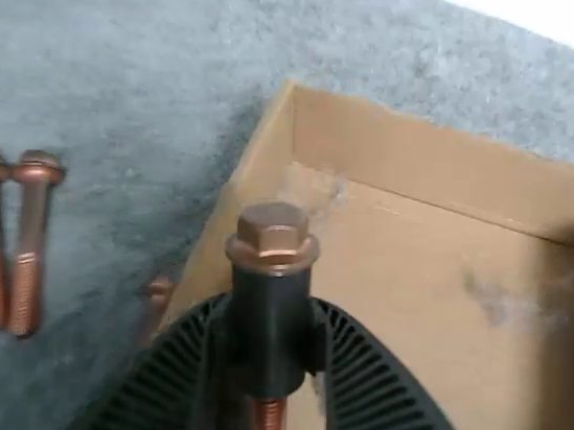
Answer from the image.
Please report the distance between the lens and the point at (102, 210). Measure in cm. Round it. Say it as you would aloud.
twenty-two centimetres
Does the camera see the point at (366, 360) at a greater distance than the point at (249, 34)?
no
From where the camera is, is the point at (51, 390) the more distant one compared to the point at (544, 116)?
no
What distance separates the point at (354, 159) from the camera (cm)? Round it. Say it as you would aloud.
twenty-two centimetres
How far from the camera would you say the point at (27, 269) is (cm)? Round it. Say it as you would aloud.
nineteen centimetres
